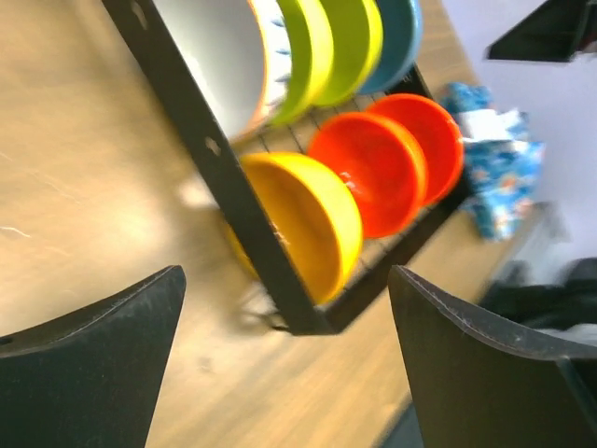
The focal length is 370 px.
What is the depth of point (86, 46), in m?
0.265
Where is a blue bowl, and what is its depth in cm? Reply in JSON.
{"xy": [401, 14], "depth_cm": 33.3}
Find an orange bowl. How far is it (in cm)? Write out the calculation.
Position in the image: (374, 154)
Edge pixels: (339, 115), (412, 219)
Apparent size = sqrt((412 - 339)^2 + (219 - 115)^2) = 127 px
Actual size ≈ 10.3 cm
Depth = focal length * actual size / apparent size = 370 * 10.3 / 127 = 30.0 cm
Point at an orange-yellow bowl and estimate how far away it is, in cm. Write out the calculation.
Position in the image: (310, 205)
Edge pixels: (282, 153), (347, 279)
Apparent size = sqrt((347 - 282)^2 + (279 - 153)^2) = 142 px
Actual size ≈ 9.2 cm
Depth = focal length * actual size / apparent size = 370 * 9.2 / 142 = 24.0 cm
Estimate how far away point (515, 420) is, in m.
0.064
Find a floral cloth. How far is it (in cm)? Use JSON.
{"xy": [502, 159], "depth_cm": 47.1}
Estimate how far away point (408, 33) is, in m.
0.336
